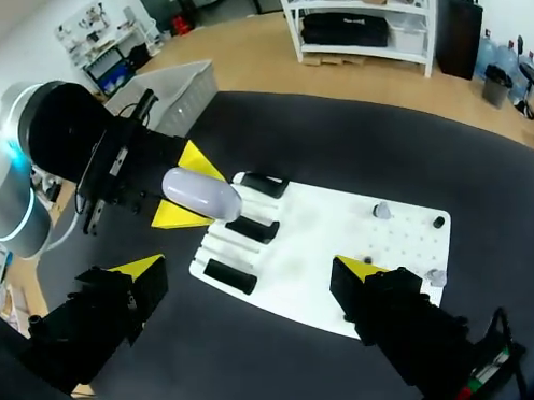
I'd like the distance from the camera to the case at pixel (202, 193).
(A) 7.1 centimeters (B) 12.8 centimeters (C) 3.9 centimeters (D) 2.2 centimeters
B
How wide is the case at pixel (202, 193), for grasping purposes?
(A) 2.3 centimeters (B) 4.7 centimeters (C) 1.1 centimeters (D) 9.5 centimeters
A
